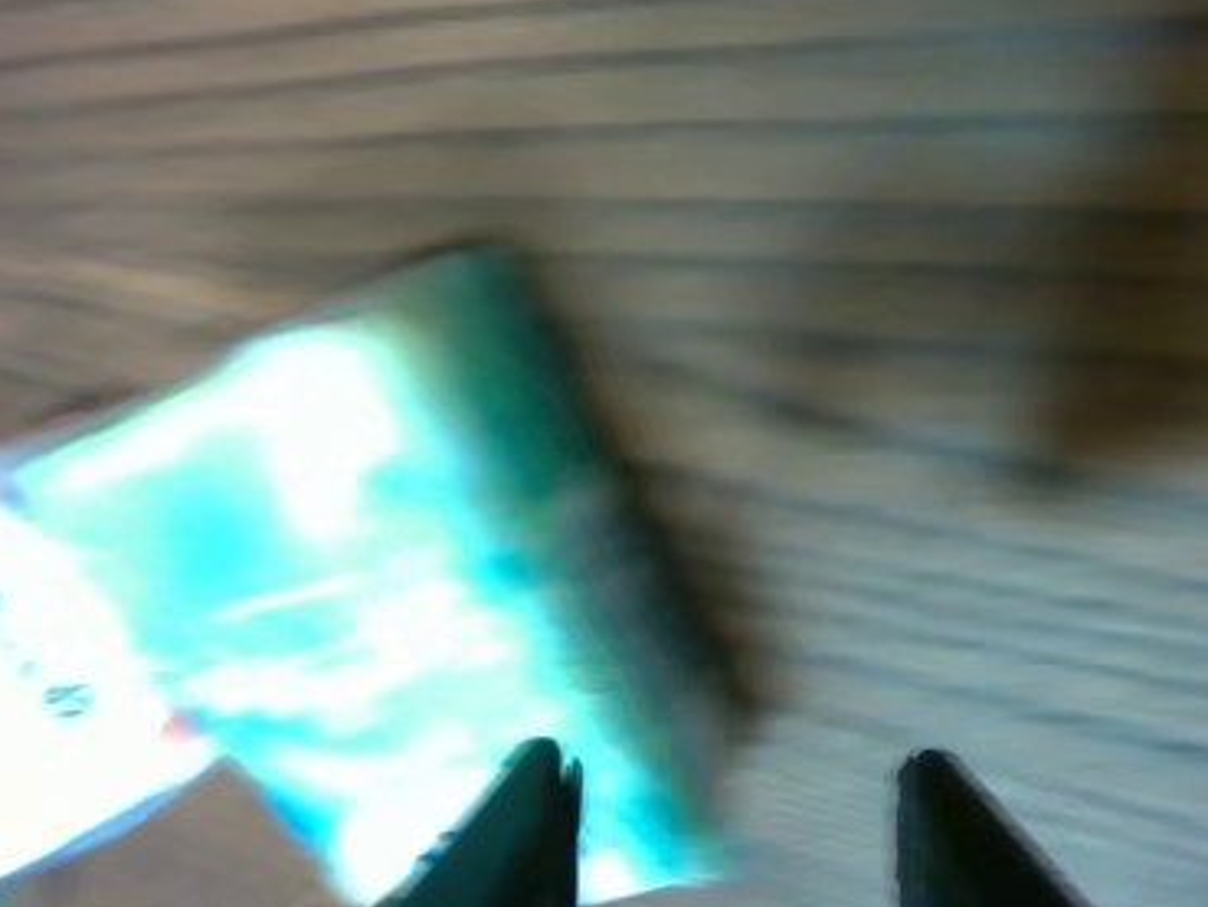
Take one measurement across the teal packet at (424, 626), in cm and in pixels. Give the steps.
Actual span ≈ 5.7 cm
Endpoints: (206, 737), (644, 515)
Span in pixels = √((644 - 206)² + (737 - 515)²) = 491 px
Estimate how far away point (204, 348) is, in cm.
14.3
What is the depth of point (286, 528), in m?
0.110
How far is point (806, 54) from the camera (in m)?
0.102
